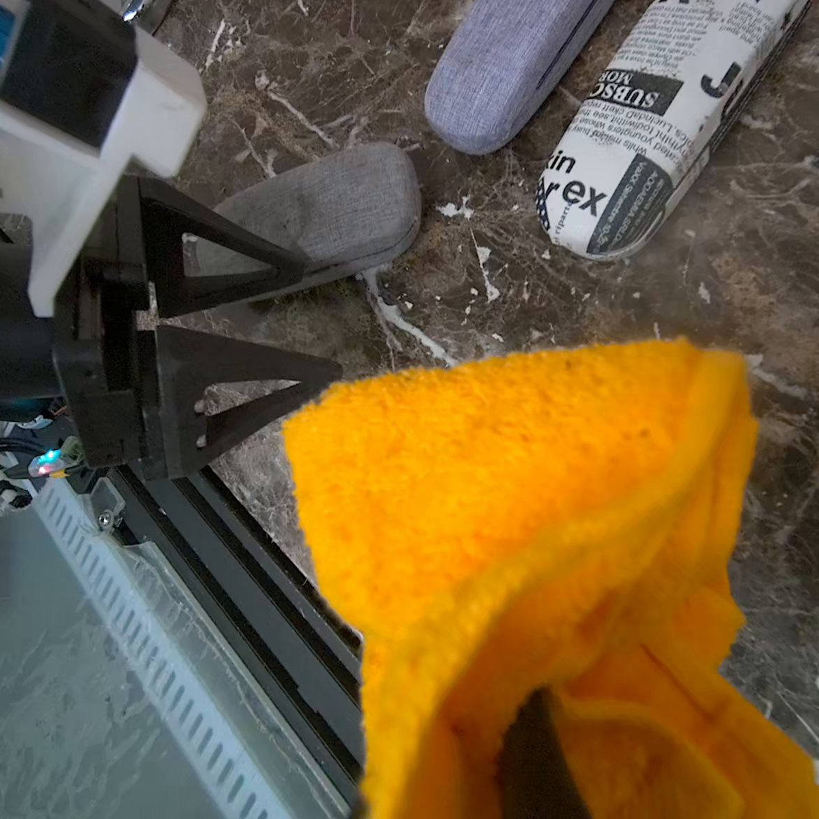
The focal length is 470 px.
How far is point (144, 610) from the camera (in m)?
0.322
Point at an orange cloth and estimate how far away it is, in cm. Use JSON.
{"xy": [519, 495], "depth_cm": 7.9}
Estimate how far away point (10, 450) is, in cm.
41.0
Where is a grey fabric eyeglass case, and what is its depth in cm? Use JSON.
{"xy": [533, 19], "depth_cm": 23.2}
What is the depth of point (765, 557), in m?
0.199
